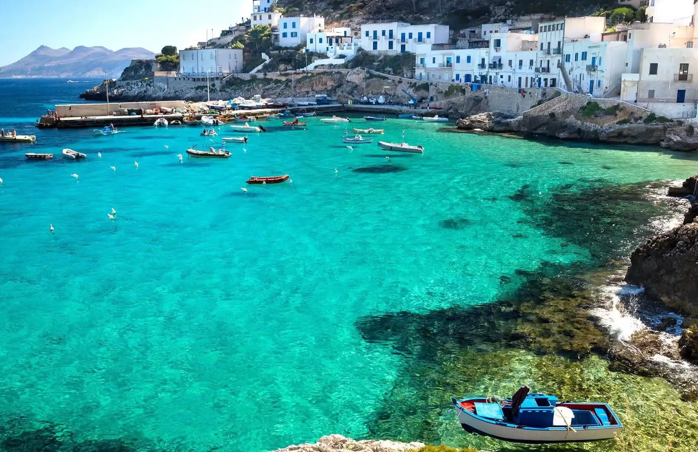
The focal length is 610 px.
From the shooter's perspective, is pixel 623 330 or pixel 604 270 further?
pixel 604 270

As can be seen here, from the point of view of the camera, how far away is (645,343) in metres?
19.2

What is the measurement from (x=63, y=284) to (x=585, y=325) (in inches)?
814

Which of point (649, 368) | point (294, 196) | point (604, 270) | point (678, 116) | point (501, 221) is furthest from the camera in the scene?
point (678, 116)

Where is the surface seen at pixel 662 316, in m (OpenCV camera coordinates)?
(10.80, 3.13, 20.96)

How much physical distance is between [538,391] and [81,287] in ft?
60.5

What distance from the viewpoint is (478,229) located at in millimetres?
32884

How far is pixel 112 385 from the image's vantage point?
17844 millimetres

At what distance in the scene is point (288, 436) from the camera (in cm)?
1548

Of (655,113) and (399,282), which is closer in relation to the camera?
(399,282)

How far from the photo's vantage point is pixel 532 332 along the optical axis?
20.3m

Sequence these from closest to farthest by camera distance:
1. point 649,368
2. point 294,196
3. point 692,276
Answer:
1. point 649,368
2. point 692,276
3. point 294,196

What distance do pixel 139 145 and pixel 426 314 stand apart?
52760 millimetres

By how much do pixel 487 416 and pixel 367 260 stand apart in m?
14.3

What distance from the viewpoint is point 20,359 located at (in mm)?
19370

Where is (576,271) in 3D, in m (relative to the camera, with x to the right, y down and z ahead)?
(9.55, 1.92, 25.56)

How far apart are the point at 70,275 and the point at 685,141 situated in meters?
49.1

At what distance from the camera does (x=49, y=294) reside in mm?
24720

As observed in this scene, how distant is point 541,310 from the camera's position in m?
22.1

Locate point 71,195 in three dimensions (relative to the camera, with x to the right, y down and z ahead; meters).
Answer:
(-19.59, -2.14, 43.30)

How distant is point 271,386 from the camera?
17.8m

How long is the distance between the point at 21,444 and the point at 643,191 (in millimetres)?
36512

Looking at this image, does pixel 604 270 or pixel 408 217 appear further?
pixel 408 217
